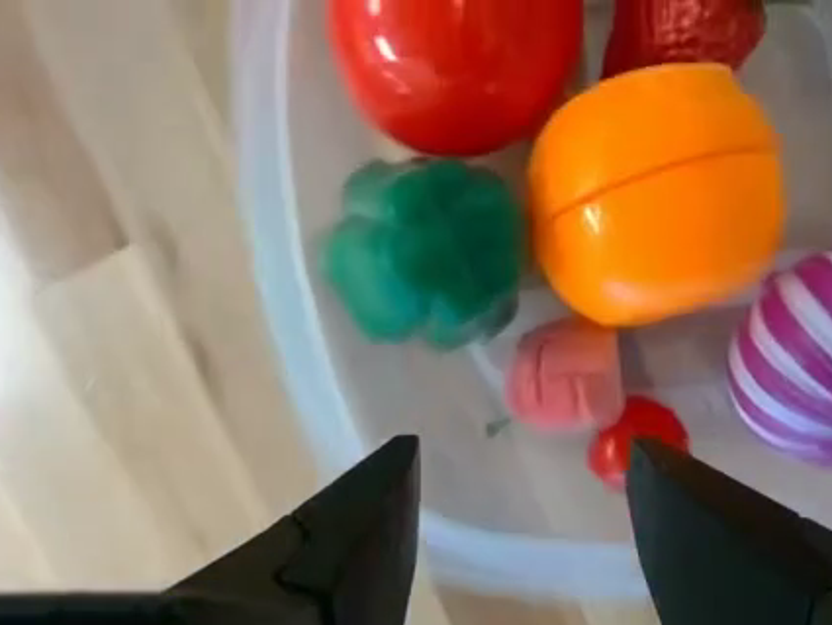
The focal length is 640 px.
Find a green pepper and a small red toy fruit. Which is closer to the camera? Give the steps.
Green pepper: pixel (427, 238), depth ≈ 12.1 cm
Small red toy fruit: pixel (645, 422), depth ≈ 16.7 cm
Depths: 12.1 < 16.7
Answer: green pepper
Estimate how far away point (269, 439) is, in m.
0.202
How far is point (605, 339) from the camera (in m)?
0.157
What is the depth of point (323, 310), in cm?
18.8
